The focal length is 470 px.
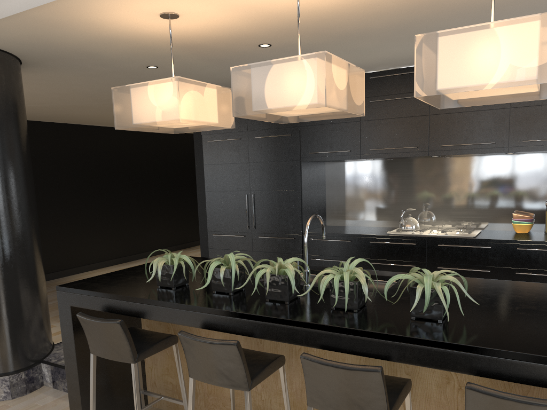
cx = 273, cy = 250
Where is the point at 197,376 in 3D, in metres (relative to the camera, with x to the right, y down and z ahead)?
(-0.40, 0.66, 2.46)

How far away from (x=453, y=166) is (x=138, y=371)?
3.99m

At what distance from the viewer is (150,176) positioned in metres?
10.3

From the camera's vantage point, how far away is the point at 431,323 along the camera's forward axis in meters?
2.06

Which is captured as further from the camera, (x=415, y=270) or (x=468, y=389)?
(x=415, y=270)

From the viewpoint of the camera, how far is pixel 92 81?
488 cm

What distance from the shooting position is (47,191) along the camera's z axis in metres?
8.17

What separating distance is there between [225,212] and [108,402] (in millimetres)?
3243

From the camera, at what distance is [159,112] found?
9.06ft

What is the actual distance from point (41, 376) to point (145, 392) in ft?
4.34

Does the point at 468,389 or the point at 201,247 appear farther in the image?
the point at 201,247

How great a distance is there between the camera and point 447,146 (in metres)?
4.60

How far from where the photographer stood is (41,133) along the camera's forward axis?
26.3 ft

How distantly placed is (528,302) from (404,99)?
119 inches

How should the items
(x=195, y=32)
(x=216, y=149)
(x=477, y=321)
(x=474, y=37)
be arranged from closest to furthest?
1. (x=474, y=37)
2. (x=477, y=321)
3. (x=195, y=32)
4. (x=216, y=149)

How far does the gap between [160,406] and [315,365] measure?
6.55 ft

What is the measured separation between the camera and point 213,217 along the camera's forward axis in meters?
6.20

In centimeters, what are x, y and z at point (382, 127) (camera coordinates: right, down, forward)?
(113, -128, 491)

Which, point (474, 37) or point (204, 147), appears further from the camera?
point (204, 147)

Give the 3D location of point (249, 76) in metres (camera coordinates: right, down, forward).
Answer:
(-0.13, -0.90, 2.43)

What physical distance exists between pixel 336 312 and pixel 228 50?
2576mm

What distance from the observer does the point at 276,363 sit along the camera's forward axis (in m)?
2.56

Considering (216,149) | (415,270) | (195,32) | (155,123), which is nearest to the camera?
(415,270)
